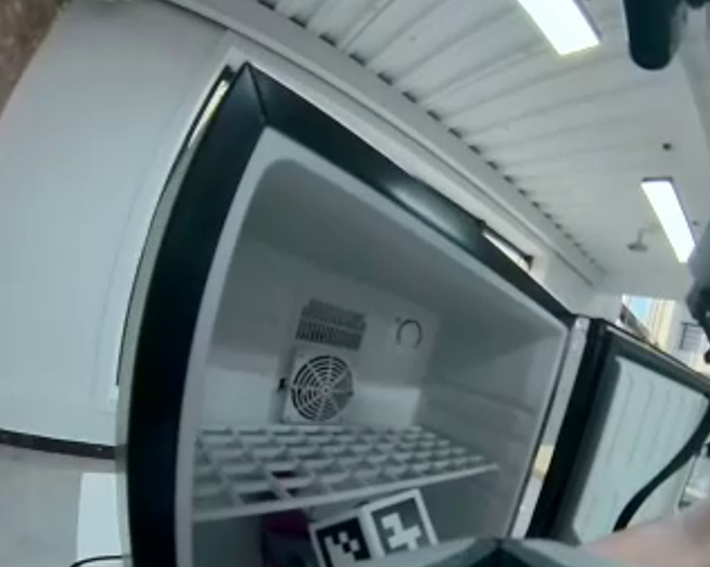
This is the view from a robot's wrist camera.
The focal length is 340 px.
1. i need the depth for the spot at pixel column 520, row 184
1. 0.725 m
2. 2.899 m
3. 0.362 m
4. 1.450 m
2
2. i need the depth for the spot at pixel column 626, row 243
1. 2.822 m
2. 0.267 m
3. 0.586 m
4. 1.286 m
1
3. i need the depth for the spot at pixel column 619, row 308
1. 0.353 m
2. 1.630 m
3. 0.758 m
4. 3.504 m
4
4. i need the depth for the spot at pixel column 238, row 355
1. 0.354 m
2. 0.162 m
1
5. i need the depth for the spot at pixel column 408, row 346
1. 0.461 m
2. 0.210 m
1
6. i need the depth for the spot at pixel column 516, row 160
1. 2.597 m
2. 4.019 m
1
